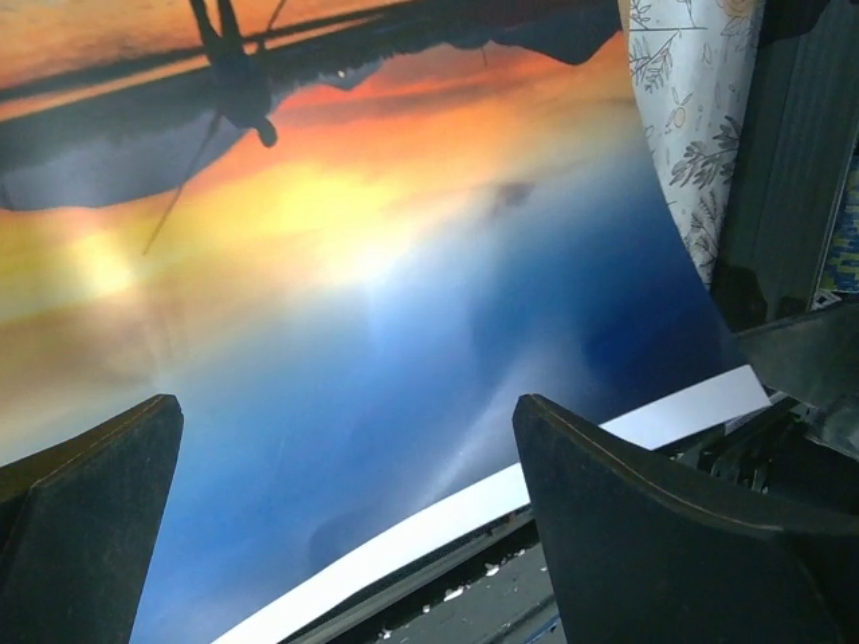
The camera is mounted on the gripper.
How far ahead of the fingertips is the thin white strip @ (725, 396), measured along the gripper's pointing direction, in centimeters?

Around 4.5cm.

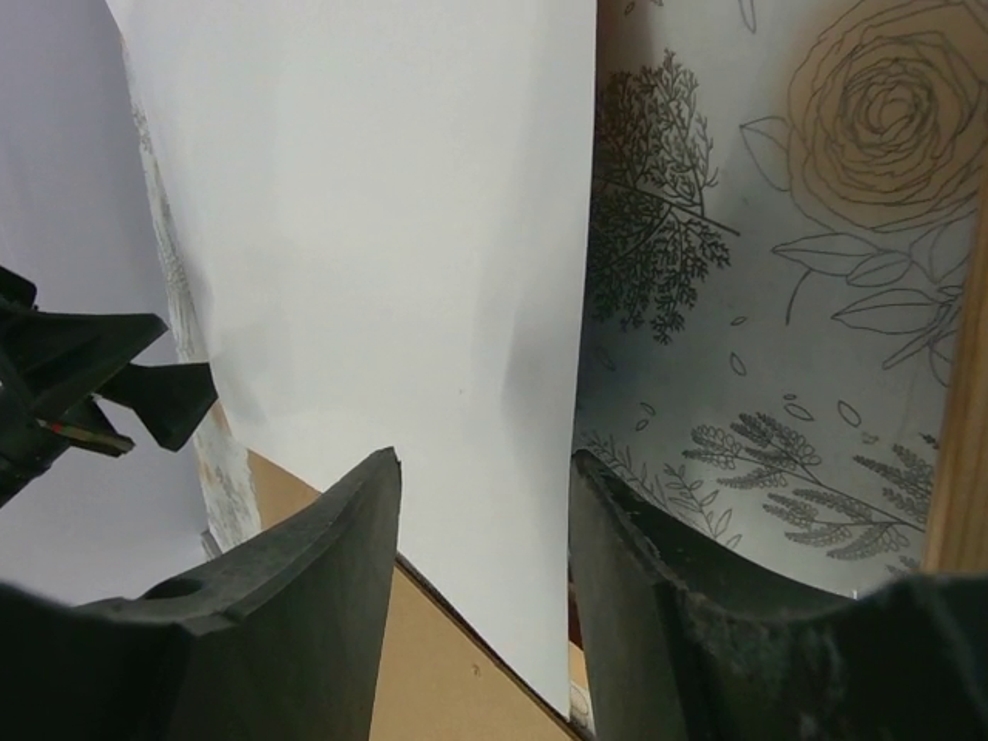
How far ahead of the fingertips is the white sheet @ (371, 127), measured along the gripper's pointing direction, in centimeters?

Around 14.1cm.

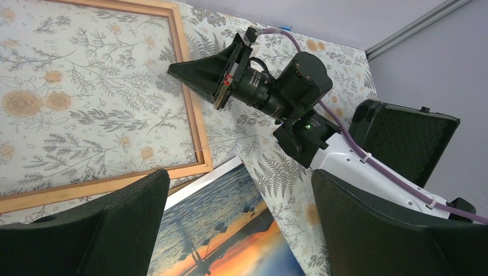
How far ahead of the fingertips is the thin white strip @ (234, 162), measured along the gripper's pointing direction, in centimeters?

Around 18.5cm.

